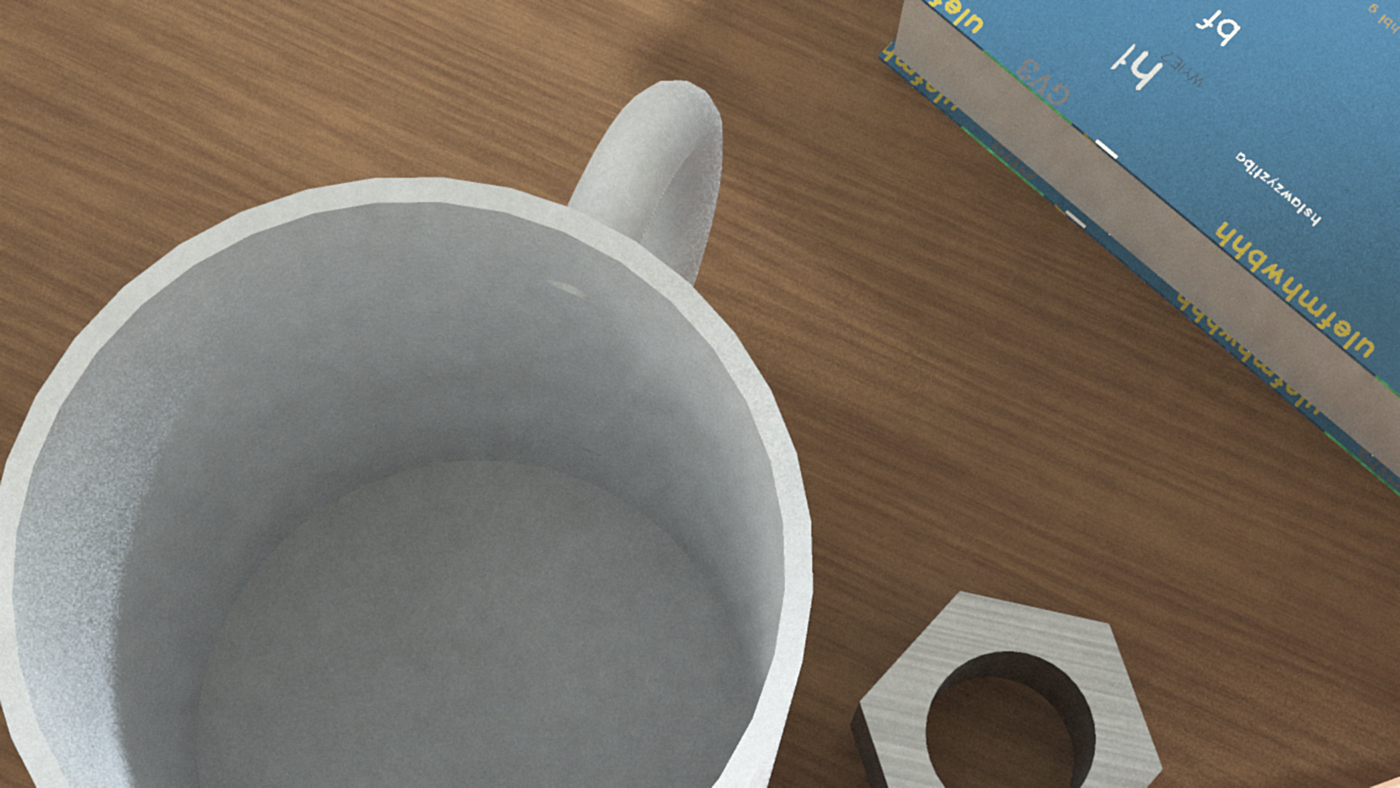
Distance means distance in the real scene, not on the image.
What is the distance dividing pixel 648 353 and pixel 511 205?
0.031 metres

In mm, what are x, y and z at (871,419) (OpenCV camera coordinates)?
(27, 4, 387)

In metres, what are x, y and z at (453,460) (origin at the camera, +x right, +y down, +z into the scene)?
(-0.038, 0.010, 0.379)

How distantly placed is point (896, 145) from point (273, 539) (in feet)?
0.392

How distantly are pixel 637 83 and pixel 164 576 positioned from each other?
0.122m

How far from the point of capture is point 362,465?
0.369m

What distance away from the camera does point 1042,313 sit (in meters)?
0.393

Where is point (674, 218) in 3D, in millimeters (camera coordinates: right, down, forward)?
(-4, -25, 343)

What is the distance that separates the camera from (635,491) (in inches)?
14.50

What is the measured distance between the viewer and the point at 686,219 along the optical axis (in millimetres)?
343

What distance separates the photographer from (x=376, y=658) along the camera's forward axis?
371mm

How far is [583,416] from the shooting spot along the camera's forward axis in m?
0.345

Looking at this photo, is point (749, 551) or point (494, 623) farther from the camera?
point (494, 623)

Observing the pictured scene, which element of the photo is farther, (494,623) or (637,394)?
(494,623)

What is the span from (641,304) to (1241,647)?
0.457ft

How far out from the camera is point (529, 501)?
378 mm

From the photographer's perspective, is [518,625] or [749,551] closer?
[749,551]

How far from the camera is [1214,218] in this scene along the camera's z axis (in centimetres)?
36.6

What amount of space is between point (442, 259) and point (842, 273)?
0.114 meters

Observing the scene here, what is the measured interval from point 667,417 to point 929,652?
6.3cm

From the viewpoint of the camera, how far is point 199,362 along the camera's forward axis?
0.297 meters
